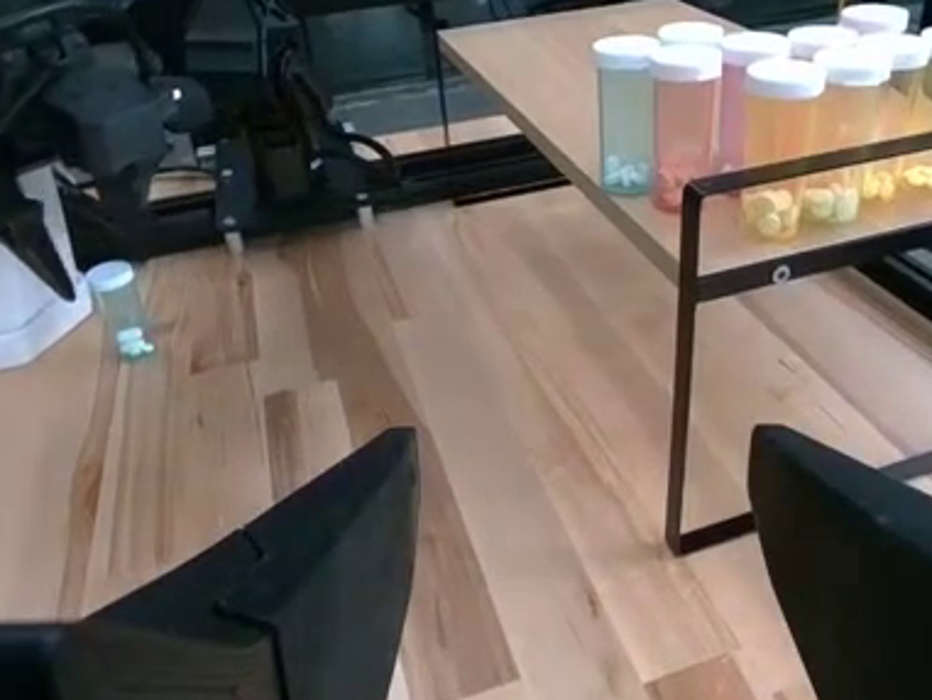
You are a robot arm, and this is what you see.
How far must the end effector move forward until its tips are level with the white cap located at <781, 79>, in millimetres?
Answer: Something like 183 mm.
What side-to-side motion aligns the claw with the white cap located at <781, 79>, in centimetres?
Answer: About 7.6 cm to the right, I think.
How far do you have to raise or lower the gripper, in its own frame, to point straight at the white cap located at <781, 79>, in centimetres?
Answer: You'd move 3.8 cm up.
